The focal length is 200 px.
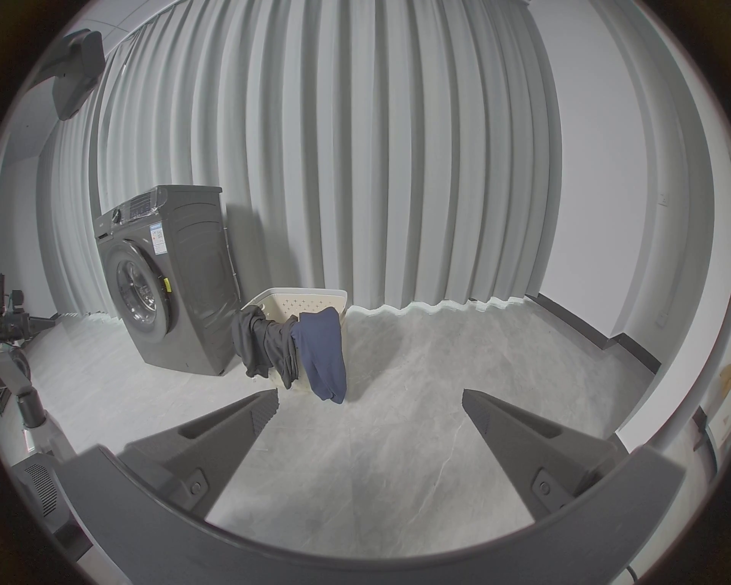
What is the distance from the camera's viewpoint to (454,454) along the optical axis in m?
0.48

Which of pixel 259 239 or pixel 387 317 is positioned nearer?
pixel 259 239

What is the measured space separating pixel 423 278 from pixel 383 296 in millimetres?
295

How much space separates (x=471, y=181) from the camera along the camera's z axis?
3.319ft

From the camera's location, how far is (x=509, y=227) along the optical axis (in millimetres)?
1142

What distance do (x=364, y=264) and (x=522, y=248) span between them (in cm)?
116.9

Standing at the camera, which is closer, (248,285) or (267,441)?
(267,441)

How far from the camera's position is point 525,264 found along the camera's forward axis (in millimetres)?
1257

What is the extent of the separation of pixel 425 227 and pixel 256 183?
101.2 centimetres

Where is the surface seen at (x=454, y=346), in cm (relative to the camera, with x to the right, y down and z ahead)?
(46.8, 28.4, 97.7)

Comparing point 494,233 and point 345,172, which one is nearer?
point 345,172

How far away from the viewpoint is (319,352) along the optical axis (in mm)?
549

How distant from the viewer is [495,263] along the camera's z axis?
1.22 meters

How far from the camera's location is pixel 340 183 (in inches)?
38.35

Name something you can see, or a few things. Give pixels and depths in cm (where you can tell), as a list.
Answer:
- basket (293, 300): 83.6 cm
- machine (163, 274)

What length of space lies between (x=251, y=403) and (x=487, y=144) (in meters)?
1.49

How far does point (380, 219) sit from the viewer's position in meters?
1.09

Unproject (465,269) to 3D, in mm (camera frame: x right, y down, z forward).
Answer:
(663, -152, 1234)
